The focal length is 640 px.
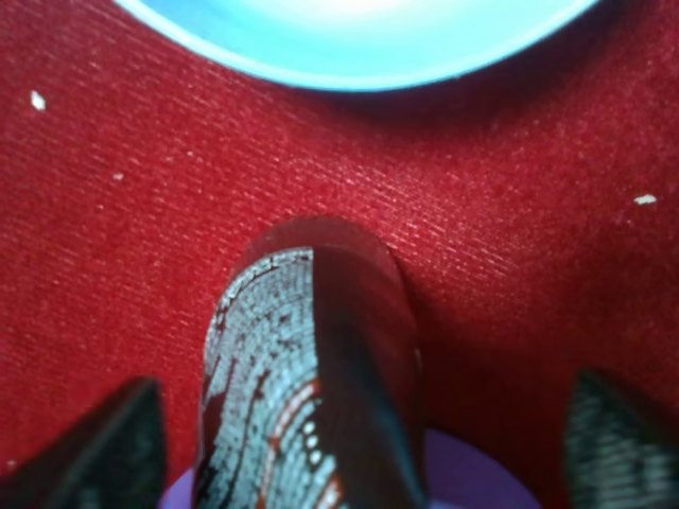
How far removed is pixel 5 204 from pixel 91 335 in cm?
4.2

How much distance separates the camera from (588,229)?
17.2 cm

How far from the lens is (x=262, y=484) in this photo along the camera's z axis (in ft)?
0.273

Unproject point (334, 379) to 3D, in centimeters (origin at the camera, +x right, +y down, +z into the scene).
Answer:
(-0.1, 1.6, 8.6)

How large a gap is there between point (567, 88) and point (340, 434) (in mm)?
117

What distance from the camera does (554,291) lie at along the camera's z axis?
0.584 ft

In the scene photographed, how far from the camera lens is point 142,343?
0.184m

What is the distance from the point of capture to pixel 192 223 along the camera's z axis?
6.76 inches

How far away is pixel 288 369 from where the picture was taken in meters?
0.092

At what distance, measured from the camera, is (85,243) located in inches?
6.84

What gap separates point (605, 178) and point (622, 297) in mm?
35

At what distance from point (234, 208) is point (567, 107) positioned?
88mm

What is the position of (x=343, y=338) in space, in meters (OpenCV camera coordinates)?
(0.000, 0.012, 0.097)

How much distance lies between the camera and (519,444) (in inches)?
7.70

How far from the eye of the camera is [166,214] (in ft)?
0.560

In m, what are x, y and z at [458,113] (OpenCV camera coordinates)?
(0.029, -0.035, 0.162)

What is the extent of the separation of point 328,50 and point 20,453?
15.4cm

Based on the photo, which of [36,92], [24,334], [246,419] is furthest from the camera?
[24,334]

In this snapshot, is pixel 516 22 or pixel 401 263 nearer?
pixel 516 22

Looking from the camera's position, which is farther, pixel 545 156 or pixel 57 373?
pixel 57 373

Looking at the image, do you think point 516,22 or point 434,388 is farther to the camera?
point 434,388

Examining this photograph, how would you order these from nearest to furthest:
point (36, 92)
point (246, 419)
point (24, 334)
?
point (246, 419) < point (36, 92) < point (24, 334)

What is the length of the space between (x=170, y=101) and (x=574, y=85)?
0.325 feet
